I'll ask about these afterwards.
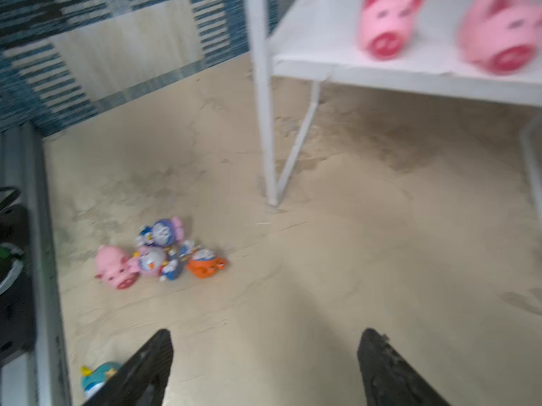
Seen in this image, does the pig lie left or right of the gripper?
right

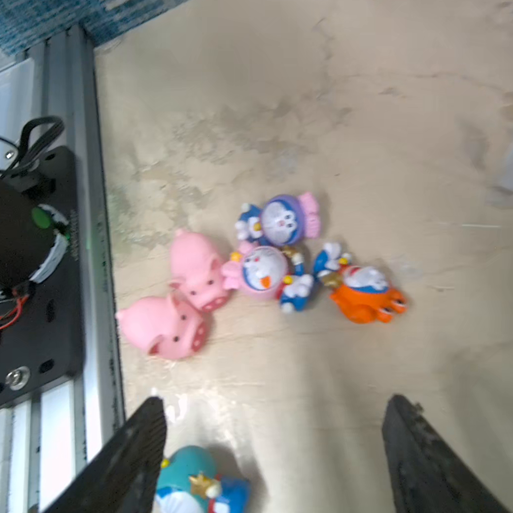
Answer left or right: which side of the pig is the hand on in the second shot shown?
right

